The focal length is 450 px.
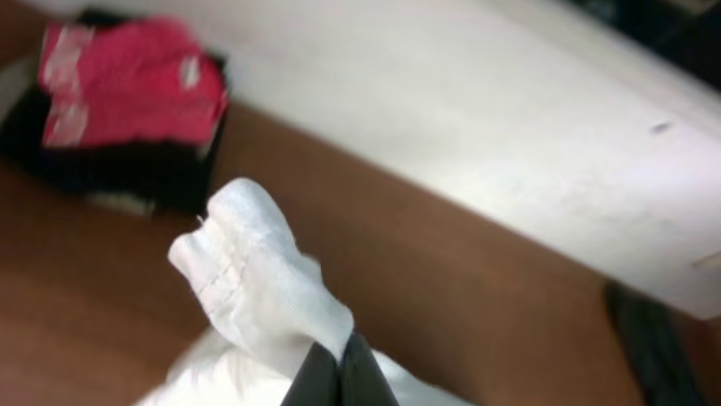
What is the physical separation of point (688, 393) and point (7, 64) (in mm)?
1320

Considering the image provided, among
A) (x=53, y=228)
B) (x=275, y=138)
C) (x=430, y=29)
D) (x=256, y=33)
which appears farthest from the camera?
(x=275, y=138)

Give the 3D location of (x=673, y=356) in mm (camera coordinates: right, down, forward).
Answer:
(638, 312, 921)

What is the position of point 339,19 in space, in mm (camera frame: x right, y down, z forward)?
(-32, -270, 650)

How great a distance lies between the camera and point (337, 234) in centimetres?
73.4

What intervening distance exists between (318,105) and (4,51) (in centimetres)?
48.4

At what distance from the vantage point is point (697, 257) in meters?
0.91

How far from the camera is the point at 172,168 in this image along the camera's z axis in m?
0.61

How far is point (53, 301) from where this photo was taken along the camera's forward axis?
0.50 metres

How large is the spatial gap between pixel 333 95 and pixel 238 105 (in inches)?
6.95

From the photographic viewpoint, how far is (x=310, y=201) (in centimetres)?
74.4

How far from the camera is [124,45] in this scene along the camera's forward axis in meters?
0.61

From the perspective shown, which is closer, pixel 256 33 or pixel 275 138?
pixel 256 33

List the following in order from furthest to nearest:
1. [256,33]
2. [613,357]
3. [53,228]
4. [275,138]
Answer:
[613,357], [275,138], [256,33], [53,228]

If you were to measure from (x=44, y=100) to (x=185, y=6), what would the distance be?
0.25m

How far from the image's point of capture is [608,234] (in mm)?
901

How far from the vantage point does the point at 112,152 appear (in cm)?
58.4

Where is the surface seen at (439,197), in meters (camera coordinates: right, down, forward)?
(0.155, -0.011, 0.889)

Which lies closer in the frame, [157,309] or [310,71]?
[157,309]

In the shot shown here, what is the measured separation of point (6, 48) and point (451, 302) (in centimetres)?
80.6

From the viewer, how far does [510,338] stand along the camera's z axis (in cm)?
78.0

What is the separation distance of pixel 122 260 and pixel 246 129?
0.31 m
